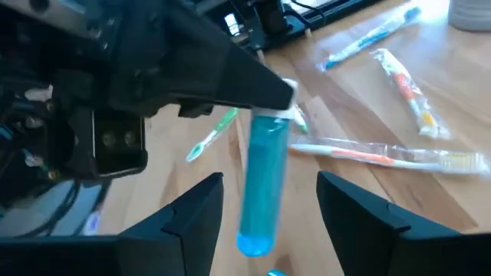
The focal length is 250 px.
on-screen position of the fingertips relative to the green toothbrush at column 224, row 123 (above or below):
below
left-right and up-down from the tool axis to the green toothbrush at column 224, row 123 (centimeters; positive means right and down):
[-5.3, 6.4]
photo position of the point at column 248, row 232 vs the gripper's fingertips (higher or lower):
lower
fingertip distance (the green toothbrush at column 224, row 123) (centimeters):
29.9
